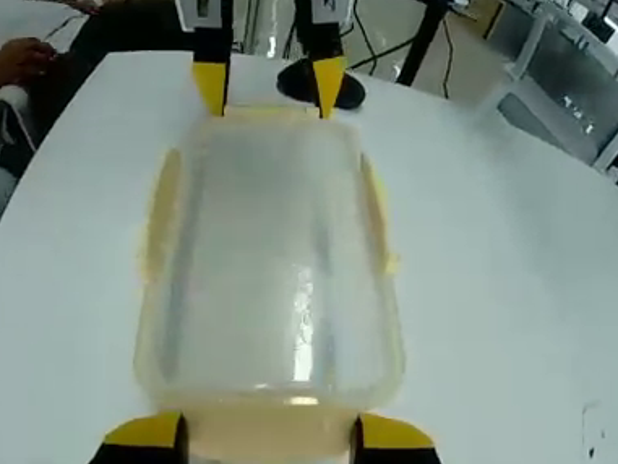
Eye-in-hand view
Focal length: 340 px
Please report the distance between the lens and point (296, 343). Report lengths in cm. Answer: approx. 12.6 centimetres
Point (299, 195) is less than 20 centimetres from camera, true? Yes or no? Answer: yes
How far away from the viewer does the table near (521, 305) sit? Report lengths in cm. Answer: approx. 28.7 centimetres
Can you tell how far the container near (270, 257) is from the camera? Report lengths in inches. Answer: approx. 5.7 inches
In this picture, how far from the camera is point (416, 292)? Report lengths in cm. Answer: approx. 26.4 centimetres
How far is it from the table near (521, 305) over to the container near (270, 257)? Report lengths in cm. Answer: approx. 27.7 centimetres
